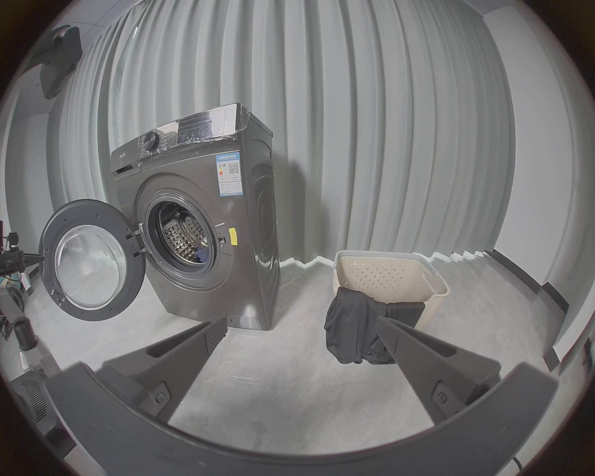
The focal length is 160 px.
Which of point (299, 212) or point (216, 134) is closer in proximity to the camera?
point (216, 134)

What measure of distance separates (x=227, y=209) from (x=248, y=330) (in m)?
0.570

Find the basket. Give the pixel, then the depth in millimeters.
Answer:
[391, 276], 636 millimeters

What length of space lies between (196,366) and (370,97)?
3.849 feet

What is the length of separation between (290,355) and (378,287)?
0.483 metres

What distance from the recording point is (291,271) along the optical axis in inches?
43.80

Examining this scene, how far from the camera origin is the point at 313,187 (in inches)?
37.49

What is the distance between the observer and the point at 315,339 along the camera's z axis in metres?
0.631

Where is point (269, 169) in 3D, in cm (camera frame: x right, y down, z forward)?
(-12.4, -28.9, 65.5)

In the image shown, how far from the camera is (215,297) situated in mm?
578

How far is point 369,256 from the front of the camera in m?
0.628

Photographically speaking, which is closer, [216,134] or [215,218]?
[216,134]

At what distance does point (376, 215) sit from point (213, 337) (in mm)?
1161

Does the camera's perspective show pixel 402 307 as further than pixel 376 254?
No

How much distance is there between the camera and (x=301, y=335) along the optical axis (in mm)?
656

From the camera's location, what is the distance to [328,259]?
46.82 inches

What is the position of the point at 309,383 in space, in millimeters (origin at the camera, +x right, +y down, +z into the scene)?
(39, 531, 457)

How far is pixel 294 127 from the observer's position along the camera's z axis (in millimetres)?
814
